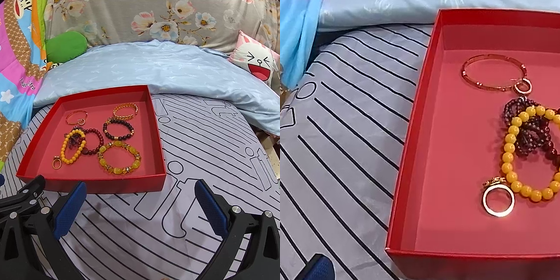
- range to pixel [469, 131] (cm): 23.3
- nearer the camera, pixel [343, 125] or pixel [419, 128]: pixel [419, 128]
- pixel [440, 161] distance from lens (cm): 21.7
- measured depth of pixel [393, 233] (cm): 13.7
